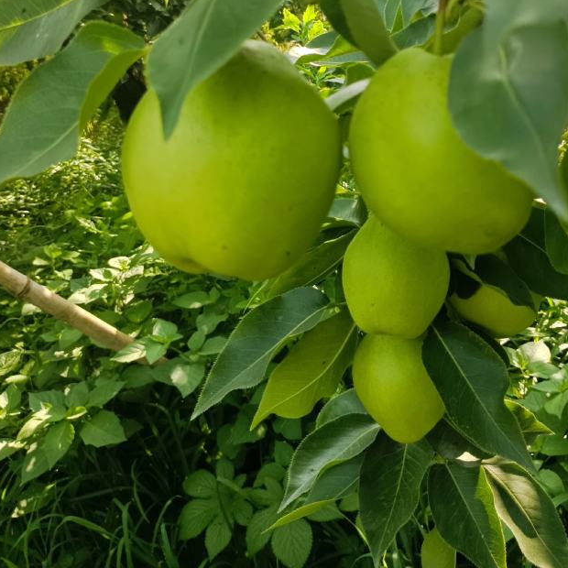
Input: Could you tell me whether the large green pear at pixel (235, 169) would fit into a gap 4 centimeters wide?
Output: No.
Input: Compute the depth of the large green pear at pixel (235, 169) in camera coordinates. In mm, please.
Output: 356 millimeters.
